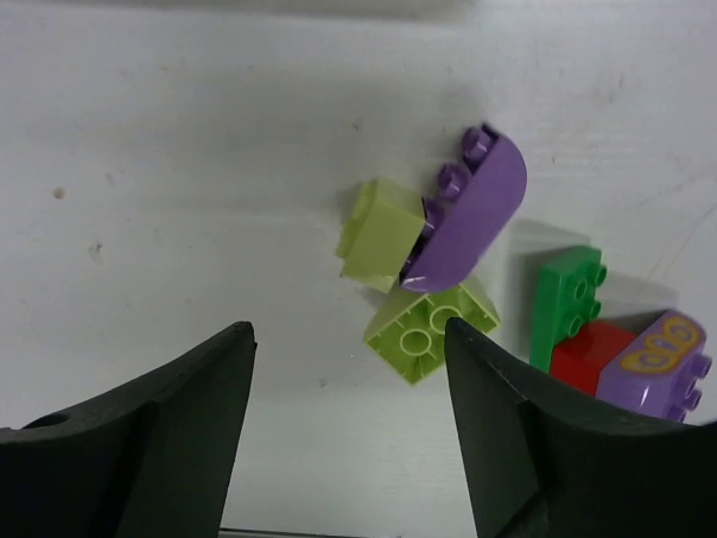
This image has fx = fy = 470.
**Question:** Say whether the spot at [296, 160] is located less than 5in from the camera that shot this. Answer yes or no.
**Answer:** No.

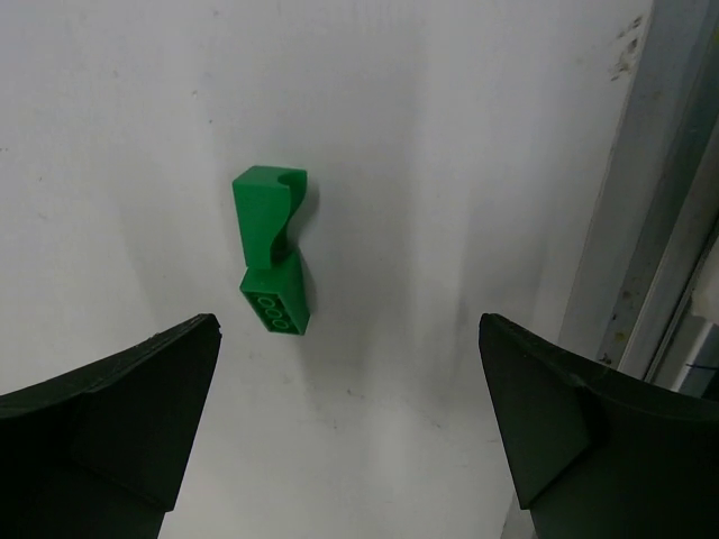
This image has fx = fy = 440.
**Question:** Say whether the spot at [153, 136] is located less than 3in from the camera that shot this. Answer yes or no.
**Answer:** No.

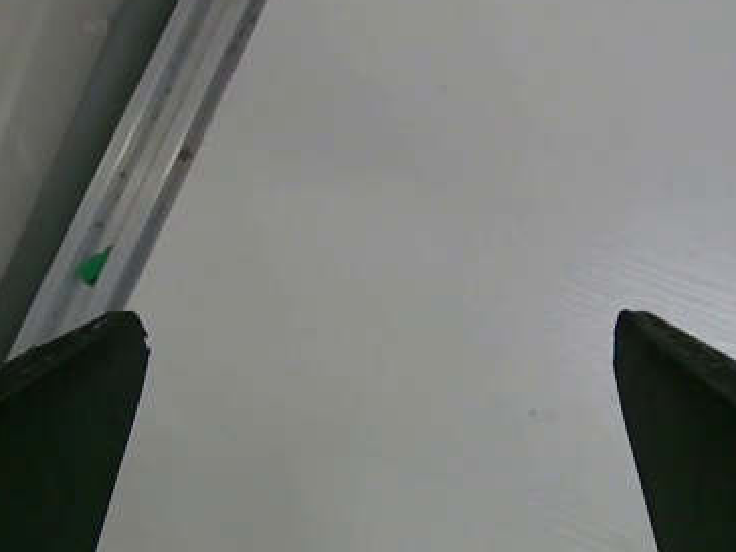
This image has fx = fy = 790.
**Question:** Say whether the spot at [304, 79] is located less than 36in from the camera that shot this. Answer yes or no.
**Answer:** Yes.

